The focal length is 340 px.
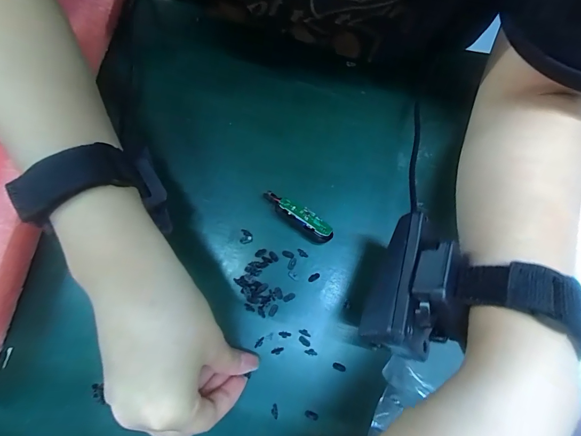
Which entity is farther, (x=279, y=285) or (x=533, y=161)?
(x=279, y=285)

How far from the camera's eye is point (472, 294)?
0.14 meters

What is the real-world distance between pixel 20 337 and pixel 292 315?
19.4 centimetres

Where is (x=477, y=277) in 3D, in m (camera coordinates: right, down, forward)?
(0.082, 0.026, 0.147)

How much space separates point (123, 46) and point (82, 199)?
0.649ft

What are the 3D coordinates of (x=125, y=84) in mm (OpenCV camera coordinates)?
(-139, -113, 288)

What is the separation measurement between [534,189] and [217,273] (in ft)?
0.67

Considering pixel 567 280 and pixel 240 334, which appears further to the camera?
pixel 240 334

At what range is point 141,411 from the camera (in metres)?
0.16

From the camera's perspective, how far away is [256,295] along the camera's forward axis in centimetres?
24.3

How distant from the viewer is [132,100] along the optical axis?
284 millimetres

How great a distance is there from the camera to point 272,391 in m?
0.23

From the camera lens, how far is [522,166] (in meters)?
0.18

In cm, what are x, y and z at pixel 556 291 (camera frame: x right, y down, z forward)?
(10.4, 2.9, 13.0)

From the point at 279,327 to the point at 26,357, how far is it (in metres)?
0.18

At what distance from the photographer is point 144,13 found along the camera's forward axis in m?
0.30

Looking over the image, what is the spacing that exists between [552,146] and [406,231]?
9.8 centimetres

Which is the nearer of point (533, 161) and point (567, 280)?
point (567, 280)

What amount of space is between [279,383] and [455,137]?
0.730 ft

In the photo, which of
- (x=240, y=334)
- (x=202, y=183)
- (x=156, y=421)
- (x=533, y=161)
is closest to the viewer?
(x=156, y=421)

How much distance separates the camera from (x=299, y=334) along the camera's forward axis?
237mm

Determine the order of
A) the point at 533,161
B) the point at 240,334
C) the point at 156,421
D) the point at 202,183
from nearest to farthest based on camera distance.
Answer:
the point at 156,421
the point at 533,161
the point at 240,334
the point at 202,183

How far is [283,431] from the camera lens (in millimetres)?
224
